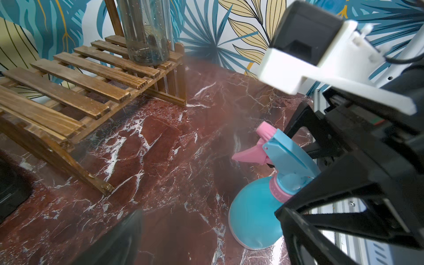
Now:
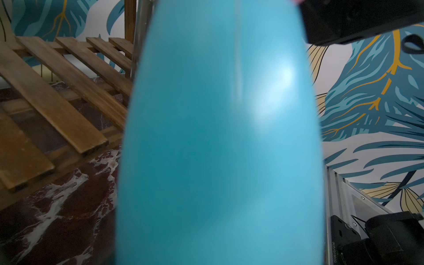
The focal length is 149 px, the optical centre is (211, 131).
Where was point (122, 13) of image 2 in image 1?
[106, 15]
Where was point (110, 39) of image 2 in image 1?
[106, 38]
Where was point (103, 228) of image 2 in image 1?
[145, 160]
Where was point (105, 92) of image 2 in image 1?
[118, 71]
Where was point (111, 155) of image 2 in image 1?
[136, 123]
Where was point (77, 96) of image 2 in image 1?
[103, 78]
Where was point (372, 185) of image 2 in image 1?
hidden
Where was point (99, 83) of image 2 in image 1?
[112, 67]
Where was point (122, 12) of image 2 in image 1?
[106, 14]
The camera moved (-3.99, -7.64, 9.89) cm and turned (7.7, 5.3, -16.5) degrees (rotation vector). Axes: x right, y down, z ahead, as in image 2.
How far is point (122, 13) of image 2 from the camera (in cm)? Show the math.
In image 1: (106, 15)
Lens distortion: small, but non-square pixels can throw off triangulation
Depth ≈ 43.2 cm
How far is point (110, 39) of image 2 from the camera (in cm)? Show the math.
In image 1: (106, 38)
Lens distortion: small, but non-square pixels can throw off triangulation
Depth ≈ 29.1 cm
